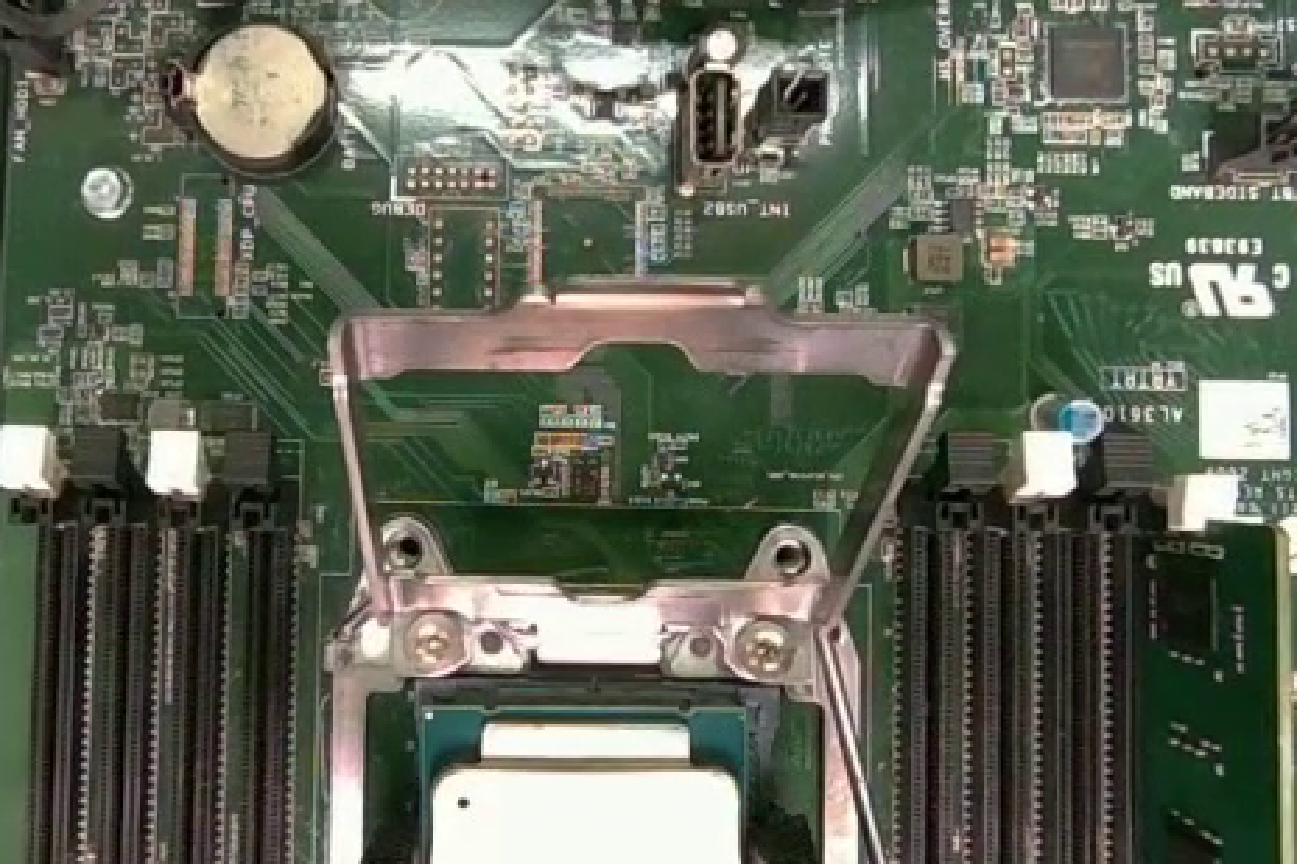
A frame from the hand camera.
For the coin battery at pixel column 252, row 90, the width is 2.2 centimeters.
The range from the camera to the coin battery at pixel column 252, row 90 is 16.1 centimeters.
